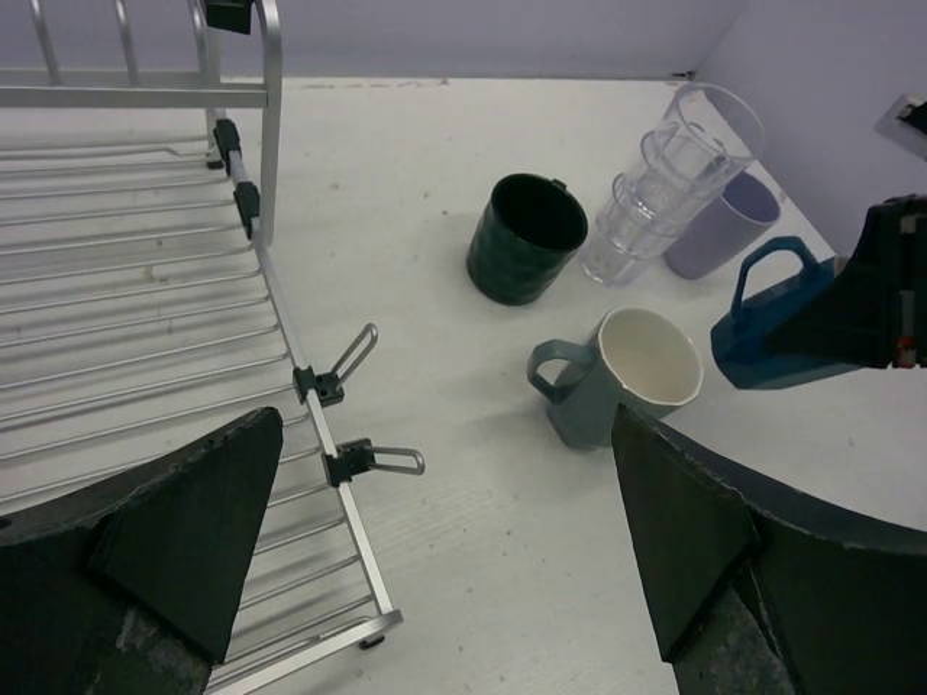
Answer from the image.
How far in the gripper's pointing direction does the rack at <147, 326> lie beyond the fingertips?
8.1 inches
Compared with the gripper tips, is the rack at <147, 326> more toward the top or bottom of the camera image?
top
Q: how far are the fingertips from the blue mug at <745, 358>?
14.0 inches
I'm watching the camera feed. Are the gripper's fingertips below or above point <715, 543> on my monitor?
above
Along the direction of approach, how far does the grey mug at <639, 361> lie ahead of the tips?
7.8 inches
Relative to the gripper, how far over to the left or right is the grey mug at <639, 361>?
right 5.4 inches
